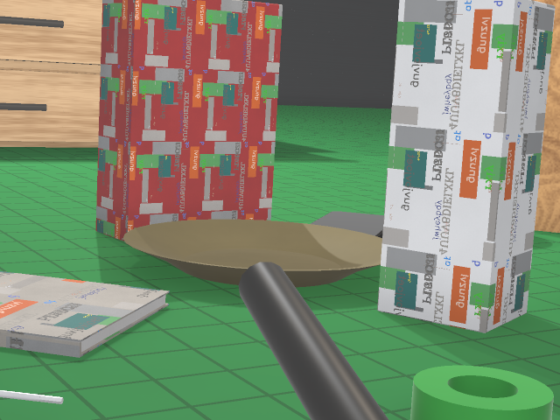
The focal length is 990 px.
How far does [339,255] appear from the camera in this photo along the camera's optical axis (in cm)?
81.8

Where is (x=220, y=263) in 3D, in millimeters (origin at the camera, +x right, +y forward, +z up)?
(-46, 774, -42)

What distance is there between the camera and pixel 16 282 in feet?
2.13

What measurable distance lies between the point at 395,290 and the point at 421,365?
0.11 m

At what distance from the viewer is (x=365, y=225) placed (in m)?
0.98

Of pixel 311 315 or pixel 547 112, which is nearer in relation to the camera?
pixel 311 315

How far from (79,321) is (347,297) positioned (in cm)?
21.3

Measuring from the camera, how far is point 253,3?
35.52 inches

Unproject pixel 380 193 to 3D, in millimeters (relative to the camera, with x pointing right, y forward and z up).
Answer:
(132, 1308, 21)

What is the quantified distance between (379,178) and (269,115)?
58.0 cm

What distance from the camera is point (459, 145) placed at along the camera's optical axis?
621 mm

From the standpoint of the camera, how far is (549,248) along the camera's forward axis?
956mm

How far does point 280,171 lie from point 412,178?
872 millimetres

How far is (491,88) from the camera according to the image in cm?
60.7

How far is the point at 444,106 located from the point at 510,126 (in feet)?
0.14

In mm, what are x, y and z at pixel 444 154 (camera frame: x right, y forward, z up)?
(104, 628, 35)

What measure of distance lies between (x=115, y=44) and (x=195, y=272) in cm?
24.9

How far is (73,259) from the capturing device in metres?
0.78

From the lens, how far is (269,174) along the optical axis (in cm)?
94.2
